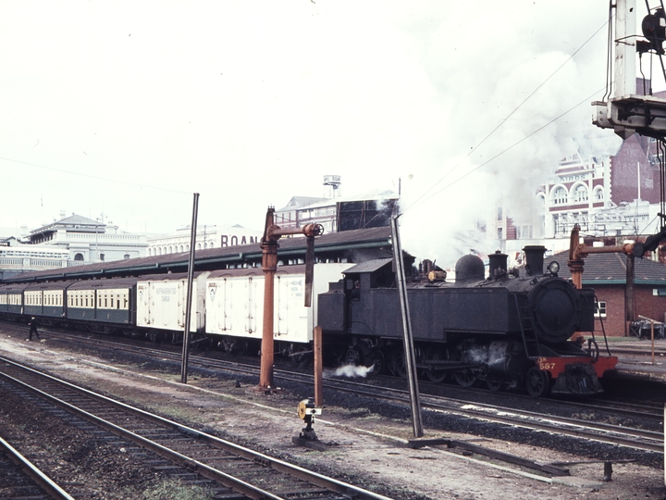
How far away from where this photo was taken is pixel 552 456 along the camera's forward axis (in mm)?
10370

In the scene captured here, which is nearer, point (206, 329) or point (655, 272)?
point (206, 329)

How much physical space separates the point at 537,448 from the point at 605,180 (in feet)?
198

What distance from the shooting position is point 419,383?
61.7 ft

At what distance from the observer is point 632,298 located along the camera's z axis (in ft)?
54.9

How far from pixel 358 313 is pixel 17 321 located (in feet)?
161

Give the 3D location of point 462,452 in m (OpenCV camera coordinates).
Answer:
(1.92, 3.01, 10.52)

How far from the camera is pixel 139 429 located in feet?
40.1

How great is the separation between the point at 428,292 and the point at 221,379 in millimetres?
6489

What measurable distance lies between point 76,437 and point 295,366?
495 inches

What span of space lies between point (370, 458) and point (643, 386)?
10364 millimetres

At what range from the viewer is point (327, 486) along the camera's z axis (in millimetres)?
8375

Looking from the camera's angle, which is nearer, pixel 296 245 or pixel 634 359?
pixel 634 359

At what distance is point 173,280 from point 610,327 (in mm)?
21646

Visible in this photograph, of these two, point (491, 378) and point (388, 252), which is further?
point (388, 252)

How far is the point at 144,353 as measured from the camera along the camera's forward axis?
94.6ft

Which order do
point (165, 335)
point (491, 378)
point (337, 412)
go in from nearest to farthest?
point (337, 412) → point (491, 378) → point (165, 335)

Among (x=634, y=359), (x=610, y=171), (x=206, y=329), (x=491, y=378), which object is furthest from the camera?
(x=610, y=171)

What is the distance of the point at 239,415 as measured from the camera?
545 inches

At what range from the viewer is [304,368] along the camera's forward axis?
23095 mm

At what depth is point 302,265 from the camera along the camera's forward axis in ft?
76.4

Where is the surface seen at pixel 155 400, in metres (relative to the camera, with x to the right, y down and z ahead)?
(-4.00, 3.39, 15.80)

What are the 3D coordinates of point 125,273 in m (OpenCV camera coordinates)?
(-13.92, 1.58, 46.89)
